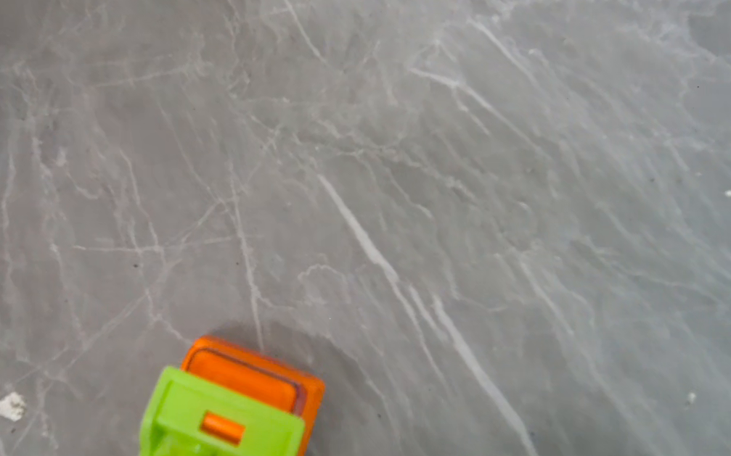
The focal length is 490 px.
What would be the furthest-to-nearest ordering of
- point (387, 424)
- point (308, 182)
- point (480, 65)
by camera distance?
point (480, 65) → point (308, 182) → point (387, 424)

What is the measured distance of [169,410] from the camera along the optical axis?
0.073m

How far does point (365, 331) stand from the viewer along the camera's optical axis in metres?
0.116

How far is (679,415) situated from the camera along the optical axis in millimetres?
120

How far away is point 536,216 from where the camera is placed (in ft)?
0.441

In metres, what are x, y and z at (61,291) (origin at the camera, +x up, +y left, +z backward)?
(-0.015, 0.075, -0.108)

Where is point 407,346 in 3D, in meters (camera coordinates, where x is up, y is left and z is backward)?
(-0.026, -0.009, -0.116)

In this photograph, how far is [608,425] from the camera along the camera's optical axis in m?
0.117

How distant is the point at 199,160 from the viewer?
127mm

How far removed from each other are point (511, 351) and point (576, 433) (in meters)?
0.021

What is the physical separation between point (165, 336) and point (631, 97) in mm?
138

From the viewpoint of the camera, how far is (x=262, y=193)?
12.6 centimetres

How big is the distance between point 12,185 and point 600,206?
6.01 inches

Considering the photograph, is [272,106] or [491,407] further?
[272,106]

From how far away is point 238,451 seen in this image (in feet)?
0.237

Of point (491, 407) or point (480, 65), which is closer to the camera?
point (491, 407)

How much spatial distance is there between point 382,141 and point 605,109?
0.062 m

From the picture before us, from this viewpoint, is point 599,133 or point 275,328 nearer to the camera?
point 275,328

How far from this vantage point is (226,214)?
0.400 feet

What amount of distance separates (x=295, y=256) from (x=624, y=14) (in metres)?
0.120

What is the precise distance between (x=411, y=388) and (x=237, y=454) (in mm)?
50

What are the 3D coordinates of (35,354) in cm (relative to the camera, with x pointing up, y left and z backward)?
(-2.8, 7.8, -10.1)

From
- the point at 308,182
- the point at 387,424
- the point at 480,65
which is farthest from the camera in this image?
the point at 480,65
